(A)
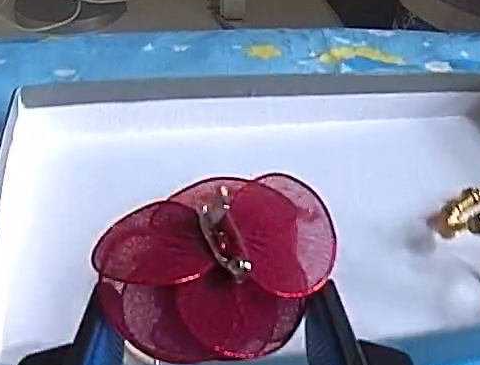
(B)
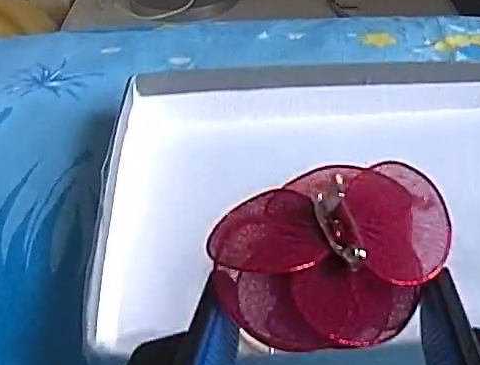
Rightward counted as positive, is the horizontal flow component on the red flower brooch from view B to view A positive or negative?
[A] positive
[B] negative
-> [B]
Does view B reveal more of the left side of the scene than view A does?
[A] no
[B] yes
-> [B]
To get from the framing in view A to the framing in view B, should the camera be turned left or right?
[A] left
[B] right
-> [A]
